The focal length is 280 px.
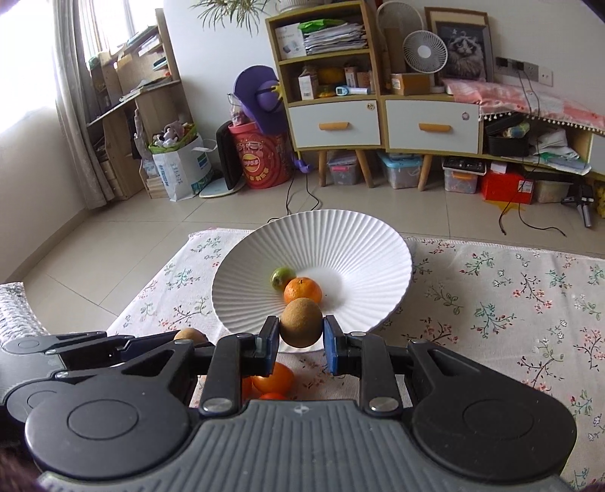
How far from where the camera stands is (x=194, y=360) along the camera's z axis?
3.31 inches

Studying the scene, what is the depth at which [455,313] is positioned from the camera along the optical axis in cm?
24.6

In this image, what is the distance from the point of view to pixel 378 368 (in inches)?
2.88

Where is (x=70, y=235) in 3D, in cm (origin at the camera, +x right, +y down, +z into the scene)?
(-174.4, -16.7, 160.7)

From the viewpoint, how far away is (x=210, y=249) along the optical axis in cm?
42.4

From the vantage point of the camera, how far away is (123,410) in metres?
0.046

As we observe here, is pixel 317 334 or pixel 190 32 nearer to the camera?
pixel 317 334

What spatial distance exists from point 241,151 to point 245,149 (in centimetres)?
3.0

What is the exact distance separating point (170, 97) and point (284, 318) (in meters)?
1.816

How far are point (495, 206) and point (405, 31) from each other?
2.575 feet

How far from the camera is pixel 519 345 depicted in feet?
0.645

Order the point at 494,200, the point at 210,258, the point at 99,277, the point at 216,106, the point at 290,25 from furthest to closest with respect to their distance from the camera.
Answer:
the point at 216,106
the point at 99,277
the point at 494,200
the point at 290,25
the point at 210,258

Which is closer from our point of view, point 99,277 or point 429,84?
point 429,84

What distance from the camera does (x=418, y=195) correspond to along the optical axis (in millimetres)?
1051

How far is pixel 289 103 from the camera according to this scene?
1015 mm

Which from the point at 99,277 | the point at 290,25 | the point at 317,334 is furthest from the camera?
the point at 99,277

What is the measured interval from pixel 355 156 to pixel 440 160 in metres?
0.374

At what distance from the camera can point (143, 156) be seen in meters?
1.429

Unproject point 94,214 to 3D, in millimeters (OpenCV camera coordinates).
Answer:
(-1648, -346, 1801)

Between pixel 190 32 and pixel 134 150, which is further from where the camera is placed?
pixel 134 150

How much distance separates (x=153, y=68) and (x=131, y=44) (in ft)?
0.937

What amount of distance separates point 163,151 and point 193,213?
40.4cm

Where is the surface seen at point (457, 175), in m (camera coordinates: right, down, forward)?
(0.628, -0.328, 0.966)
